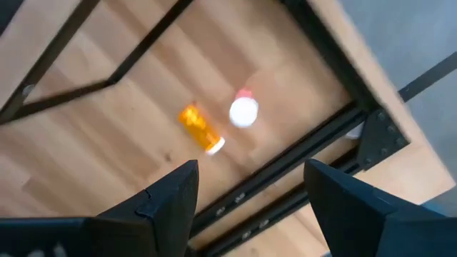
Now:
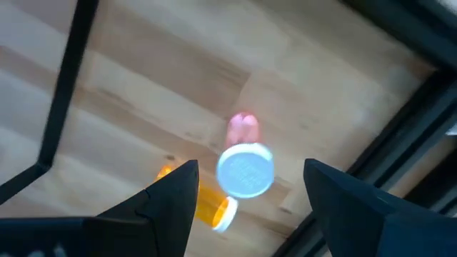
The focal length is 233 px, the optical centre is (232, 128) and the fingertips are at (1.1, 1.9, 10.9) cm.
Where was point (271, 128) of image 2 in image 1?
[260, 103]
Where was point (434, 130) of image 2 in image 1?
[338, 131]
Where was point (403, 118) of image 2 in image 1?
[327, 122]
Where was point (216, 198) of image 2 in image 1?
[212, 135]
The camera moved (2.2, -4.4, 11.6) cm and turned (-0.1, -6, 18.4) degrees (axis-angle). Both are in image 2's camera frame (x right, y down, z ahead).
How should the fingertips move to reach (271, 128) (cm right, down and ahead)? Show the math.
In image 1: (260, 103)
Lens distortion: small
Corrected for the turn = (260, 103) rotated by (0.1, 6, -18.4) degrees = (275, 91)
Shift in y = 91 − 128 = -37 px
Pixels from centre = 91 − 128 = -37 px
Depth = (focal length × move down − pixels from centre × move ahead) / shift = (233 × (-4.4) − (-37) × 11.6) / (-37) = (-1025.2 − (-429.2)) / (-37) = -596 / (-37) = 16.1 cm
Right of the camera = (x − centre x) × depth / focal length = (271 − 232) × 16.1 / 233 = 2.7 cm
Down from the camera = (y − centre y) × depth / focal length = (128 − 128) × 16.1 / 233 = 0.0 cm
From the fingertips = (right, down, depth) − fingertips = (2.7, 0.0, 16.1) − (1.1, 1.9, 10.9) = (1.6, -1.9, 5.2) cm
Between the fingers? no
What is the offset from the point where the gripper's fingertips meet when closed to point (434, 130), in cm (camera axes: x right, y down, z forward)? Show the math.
In image 1: (338, 131)
Lens distortion: small
Corrected for the turn = (338, 131) rotated by (0.1, 6, -18.4) degrees = (364, 91)
Shift in x = 364 − 434 = -70 px
Pixels from centre = 364 − 232 = 132 px
Depth = (focal length × move right − pixels from centre × move ahead) / shift = (233 × 2.2 − 132 × 11.6) / (-70) = (512.6 − 1531.2) / (-70) = -1018.6 / (-70) = 14.6 cm
Right of the camera ≈ 12.9 cm
Down from the camera ≈ 0.1 cm
From the fingertips = (right, down, depth) − fingertips = (12.9, 0.1, 14.6) − (1.1, 1.9, 10.9) = (11.8, -1.8, 3.7) cm
Between the fingers? no
